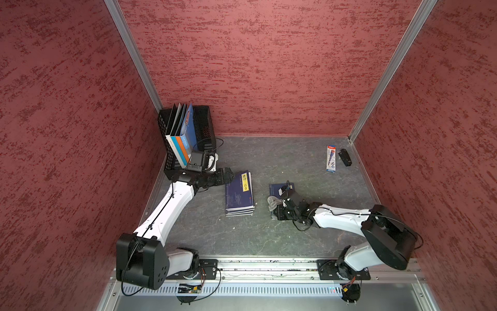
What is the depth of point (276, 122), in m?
1.174
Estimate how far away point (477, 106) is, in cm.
56.8
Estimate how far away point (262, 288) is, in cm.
71.8
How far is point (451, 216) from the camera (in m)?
0.642
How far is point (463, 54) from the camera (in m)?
0.608
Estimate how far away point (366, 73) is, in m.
0.942
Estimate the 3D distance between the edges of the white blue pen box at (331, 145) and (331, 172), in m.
0.190
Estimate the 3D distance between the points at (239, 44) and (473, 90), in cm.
83.5
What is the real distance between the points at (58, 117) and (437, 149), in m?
1.248
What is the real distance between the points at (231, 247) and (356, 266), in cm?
47.6
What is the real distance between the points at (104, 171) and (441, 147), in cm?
124.0
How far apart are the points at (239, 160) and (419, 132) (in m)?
0.850
